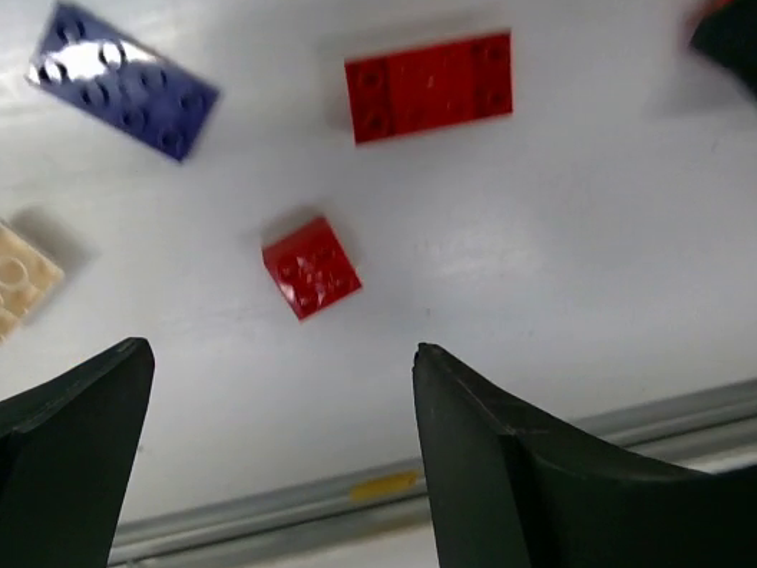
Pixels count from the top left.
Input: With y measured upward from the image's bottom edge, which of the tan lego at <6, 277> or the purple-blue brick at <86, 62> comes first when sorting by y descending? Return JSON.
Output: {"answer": "the purple-blue brick"}
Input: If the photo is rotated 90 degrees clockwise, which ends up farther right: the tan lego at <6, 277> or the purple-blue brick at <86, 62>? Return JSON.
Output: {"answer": "the purple-blue brick"}
